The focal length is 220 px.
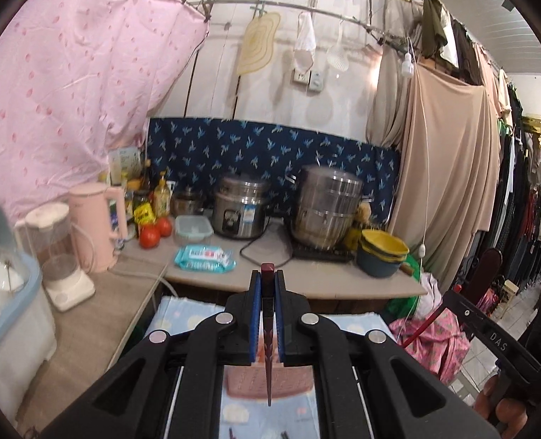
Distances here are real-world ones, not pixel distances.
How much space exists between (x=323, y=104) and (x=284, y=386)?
1293mm

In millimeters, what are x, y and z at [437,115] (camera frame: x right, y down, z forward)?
(985, -610, 883)

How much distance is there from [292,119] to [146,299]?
3.659ft

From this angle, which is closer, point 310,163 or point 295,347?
point 295,347

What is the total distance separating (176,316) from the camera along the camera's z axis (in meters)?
0.486

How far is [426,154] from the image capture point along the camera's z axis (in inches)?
37.31

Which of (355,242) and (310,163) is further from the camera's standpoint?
(310,163)

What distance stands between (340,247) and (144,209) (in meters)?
0.885

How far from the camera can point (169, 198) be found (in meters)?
0.978

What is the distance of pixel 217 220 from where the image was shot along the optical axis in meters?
0.909

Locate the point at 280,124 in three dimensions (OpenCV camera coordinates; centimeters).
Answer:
(5.0, -48.1, 103.1)

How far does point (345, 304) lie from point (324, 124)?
97.2cm

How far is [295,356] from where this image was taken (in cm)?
6.2

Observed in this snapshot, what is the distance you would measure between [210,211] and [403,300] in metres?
1.099

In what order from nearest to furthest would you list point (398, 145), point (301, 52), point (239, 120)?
point (301, 52), point (239, 120), point (398, 145)

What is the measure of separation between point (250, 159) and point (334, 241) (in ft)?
1.922

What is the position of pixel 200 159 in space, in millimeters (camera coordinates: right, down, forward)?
(-372, -319, 1086)

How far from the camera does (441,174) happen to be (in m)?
0.980

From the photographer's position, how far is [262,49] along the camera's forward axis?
0.771 metres

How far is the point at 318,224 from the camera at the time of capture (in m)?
0.836

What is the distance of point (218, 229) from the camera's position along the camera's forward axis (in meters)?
0.914

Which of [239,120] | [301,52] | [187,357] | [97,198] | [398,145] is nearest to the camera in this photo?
[187,357]

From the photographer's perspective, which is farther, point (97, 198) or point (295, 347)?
point (97, 198)
